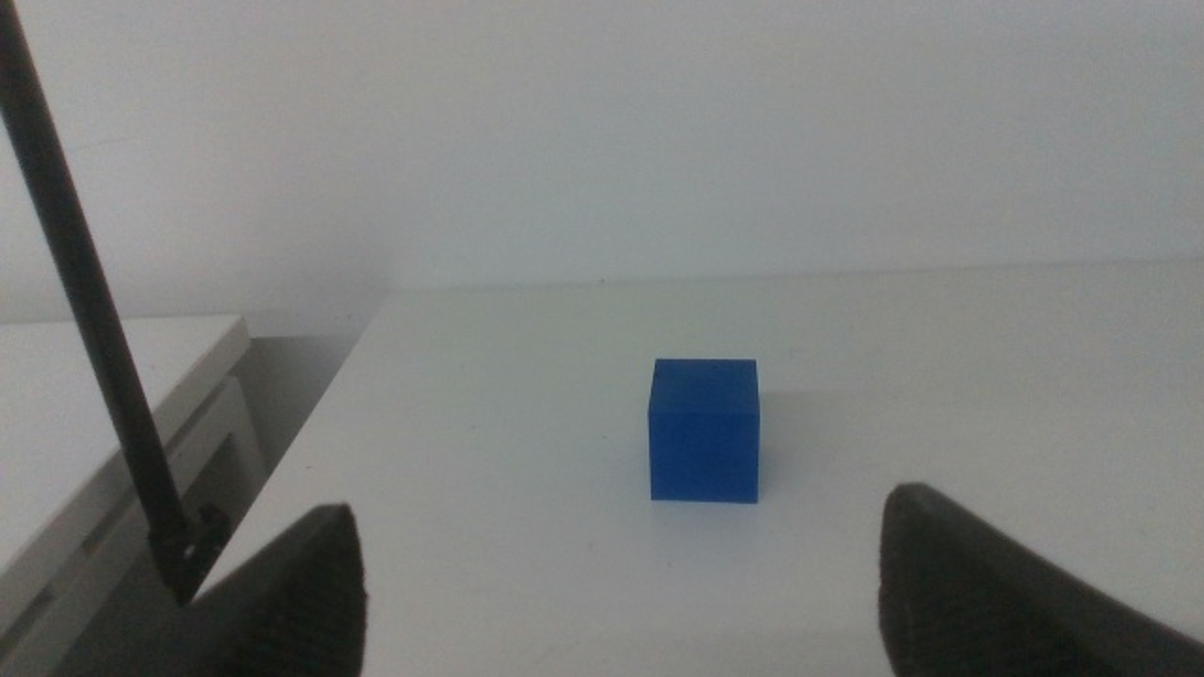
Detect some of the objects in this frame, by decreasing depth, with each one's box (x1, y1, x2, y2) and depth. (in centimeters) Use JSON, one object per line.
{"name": "white cabinet", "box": [0, 316, 267, 675], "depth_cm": 43.8}
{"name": "blue cube", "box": [647, 359, 760, 504], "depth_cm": 38.5}
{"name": "black pole", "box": [0, 0, 196, 600], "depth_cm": 37.5}

